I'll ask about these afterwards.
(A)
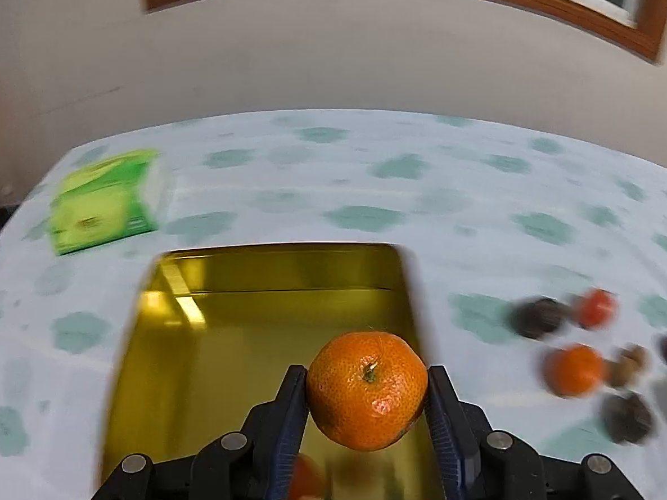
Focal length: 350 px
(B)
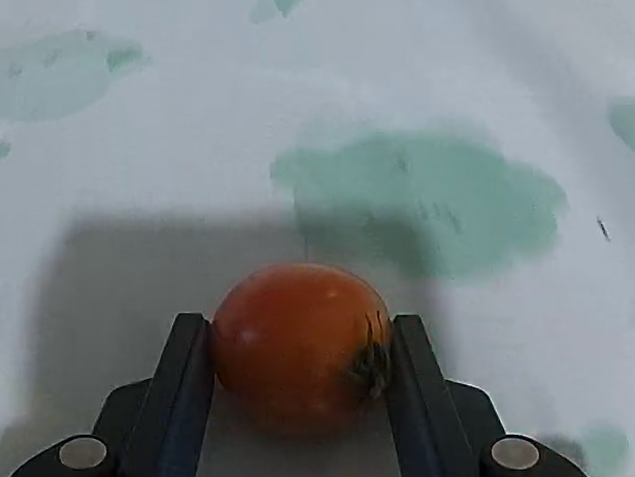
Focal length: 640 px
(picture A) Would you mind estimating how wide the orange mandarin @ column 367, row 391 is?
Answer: 3.8 cm
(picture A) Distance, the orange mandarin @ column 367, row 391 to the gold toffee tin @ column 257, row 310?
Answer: 16.5 cm
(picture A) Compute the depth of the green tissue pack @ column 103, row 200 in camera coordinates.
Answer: 25.0 cm
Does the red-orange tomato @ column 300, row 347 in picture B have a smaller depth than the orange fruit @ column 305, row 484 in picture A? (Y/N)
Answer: Y
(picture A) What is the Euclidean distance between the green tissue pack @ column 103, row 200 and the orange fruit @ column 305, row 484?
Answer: 29.9 cm
